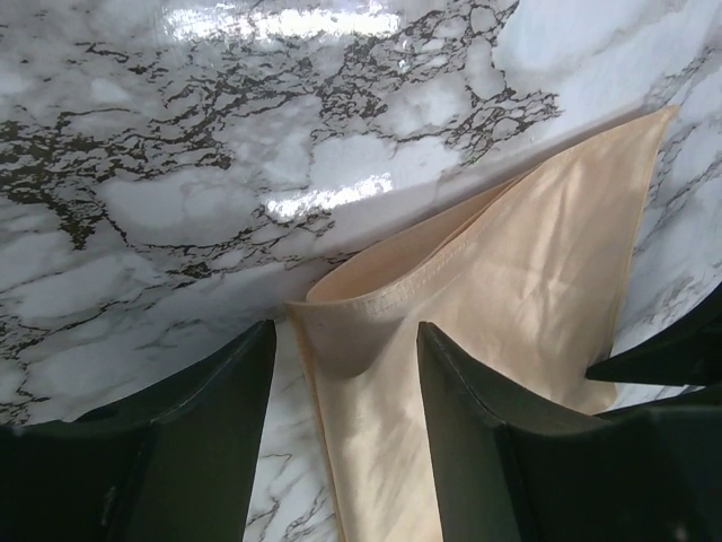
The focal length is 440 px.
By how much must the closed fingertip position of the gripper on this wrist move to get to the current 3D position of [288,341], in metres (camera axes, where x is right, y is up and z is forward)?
(-0.021, -0.005, 0.014)

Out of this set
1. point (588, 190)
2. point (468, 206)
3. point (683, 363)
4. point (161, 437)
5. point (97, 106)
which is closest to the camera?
point (161, 437)

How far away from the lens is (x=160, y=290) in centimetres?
12.8

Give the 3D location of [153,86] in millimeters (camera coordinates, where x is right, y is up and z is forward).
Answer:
(-51, 46, 107)

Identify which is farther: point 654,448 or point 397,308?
point 397,308

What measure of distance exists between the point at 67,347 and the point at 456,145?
0.145 meters

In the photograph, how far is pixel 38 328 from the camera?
11.4cm

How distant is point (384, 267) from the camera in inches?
6.57

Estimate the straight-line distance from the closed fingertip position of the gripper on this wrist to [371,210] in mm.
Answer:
45

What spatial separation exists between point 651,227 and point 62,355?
0.343 metres

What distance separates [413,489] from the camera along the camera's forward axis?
9.54 inches

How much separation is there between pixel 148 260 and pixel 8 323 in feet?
0.117

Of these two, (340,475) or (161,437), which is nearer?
(161,437)

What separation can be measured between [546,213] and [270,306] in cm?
14.6

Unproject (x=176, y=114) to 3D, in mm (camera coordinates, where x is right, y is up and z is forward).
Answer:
(-48, 41, 112)

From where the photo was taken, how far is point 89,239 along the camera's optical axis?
112 millimetres

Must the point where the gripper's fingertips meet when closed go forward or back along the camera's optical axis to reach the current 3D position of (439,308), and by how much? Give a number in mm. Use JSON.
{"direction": "forward", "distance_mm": 45}

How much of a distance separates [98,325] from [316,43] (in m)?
0.100

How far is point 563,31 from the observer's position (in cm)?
17.8

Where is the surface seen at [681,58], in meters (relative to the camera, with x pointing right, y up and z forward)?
(0.173, 0.119, 0.238)

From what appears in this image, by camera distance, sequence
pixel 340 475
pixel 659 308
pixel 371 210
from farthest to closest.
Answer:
pixel 659 308 → pixel 340 475 → pixel 371 210

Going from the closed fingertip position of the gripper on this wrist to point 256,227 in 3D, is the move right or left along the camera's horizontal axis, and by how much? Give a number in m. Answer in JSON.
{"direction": "left", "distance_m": 0.027}

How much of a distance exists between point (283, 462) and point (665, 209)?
0.983 ft

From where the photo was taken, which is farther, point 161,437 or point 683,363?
point 683,363

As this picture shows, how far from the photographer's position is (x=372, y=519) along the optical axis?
0.232 m

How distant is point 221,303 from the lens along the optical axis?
0.141m

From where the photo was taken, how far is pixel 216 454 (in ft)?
0.292
